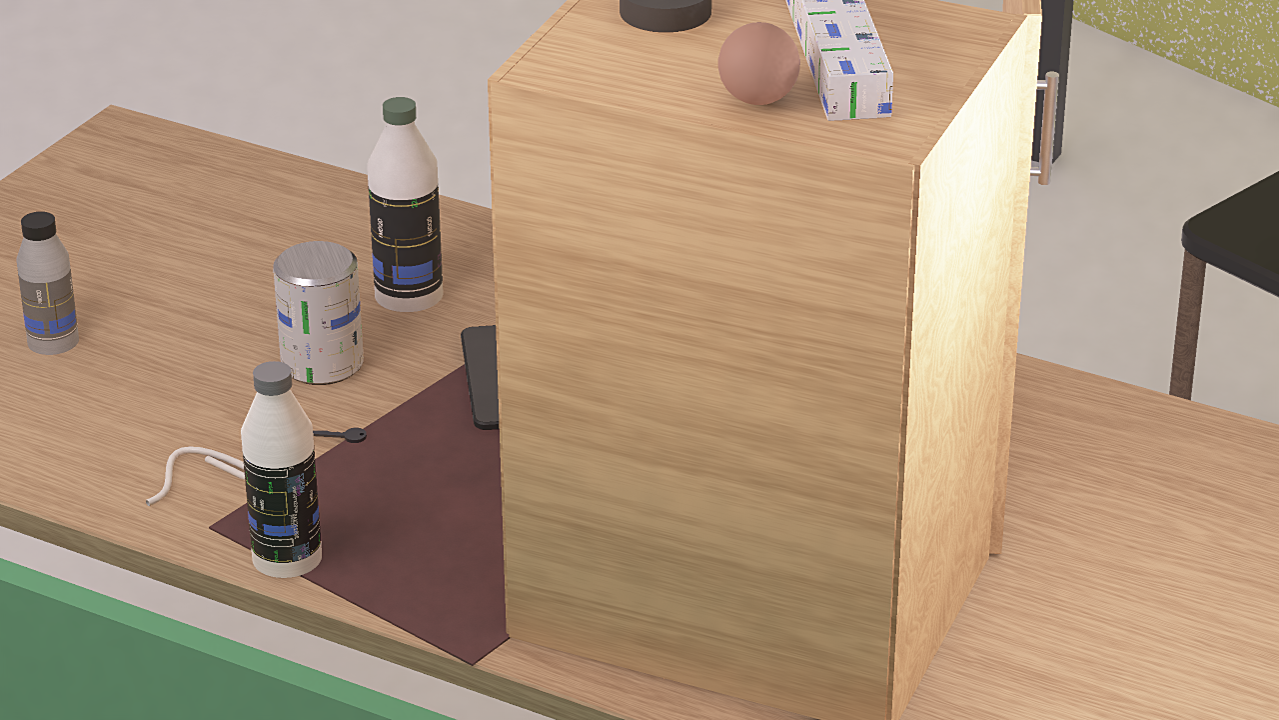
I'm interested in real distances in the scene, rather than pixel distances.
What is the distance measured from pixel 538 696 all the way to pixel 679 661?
0.375 ft

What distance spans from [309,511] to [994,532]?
0.56 m

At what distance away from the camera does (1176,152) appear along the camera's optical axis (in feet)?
15.86

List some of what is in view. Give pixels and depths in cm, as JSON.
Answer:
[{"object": "bottle", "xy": [280, 477], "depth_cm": 242.9}]

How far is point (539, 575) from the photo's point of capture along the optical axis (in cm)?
236.9

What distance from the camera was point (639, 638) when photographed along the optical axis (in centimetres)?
236.1

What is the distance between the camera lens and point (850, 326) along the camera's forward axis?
2.13m

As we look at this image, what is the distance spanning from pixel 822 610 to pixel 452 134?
106.70 inches

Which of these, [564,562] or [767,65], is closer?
[767,65]

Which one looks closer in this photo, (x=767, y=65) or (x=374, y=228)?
(x=767, y=65)

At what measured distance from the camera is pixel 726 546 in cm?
227.9

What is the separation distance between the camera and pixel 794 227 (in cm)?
210.9

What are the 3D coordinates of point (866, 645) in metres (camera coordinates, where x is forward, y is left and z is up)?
(2.273, -0.169, -0.212)

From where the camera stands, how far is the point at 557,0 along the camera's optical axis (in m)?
5.30

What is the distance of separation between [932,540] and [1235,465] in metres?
0.42

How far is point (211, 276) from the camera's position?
288.3cm

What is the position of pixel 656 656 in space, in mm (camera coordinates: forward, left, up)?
(2363, -14, -229)

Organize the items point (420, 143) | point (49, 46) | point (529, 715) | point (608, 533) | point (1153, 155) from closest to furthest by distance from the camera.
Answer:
1. point (608, 533)
2. point (420, 143)
3. point (529, 715)
4. point (1153, 155)
5. point (49, 46)
